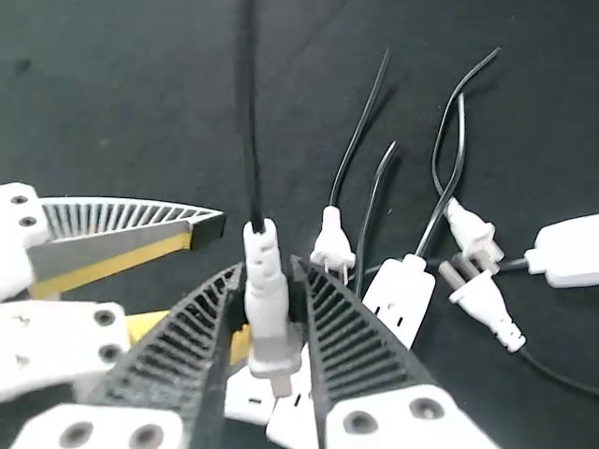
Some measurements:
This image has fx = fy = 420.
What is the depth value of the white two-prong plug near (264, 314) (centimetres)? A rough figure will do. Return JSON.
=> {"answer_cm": 12}
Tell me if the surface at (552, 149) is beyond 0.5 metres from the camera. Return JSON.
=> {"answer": false}
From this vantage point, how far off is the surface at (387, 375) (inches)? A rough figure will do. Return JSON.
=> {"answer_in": 3}
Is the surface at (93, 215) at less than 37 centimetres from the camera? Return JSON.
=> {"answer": true}
